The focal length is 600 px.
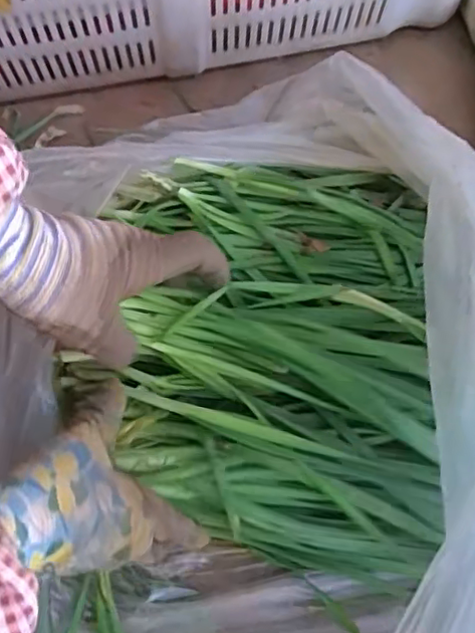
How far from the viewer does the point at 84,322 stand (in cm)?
32.3

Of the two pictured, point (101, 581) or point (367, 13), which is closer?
point (101, 581)

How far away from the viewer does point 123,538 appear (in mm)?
331

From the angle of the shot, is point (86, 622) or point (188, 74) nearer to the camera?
point (86, 622)

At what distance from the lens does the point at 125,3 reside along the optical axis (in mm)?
543

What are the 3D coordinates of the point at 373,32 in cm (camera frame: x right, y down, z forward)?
(13.6, -28.5, 64.2)

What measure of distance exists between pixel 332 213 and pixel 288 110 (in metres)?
0.105

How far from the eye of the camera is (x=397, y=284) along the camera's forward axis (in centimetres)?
45.6

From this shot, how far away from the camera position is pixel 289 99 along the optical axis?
50.5 centimetres

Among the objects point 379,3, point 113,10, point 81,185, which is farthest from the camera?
point 379,3

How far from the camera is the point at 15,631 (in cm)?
25.8

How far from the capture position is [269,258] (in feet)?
1.423

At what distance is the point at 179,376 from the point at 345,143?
0.785ft

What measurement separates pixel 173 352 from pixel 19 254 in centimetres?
11.9

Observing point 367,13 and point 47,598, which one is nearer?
point 47,598

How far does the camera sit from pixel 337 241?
0.454 metres

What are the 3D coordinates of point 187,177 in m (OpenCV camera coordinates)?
(-0.036, -0.097, 0.431)

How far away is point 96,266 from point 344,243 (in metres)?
0.204

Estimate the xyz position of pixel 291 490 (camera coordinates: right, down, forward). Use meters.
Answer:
(0.036, 0.117, 0.397)

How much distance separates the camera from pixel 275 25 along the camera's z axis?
0.604 meters

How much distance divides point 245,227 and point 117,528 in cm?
22.3

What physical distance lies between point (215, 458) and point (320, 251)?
170 mm

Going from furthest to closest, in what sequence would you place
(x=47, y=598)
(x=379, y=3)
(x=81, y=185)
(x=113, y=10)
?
1. (x=379, y=3)
2. (x=113, y=10)
3. (x=81, y=185)
4. (x=47, y=598)
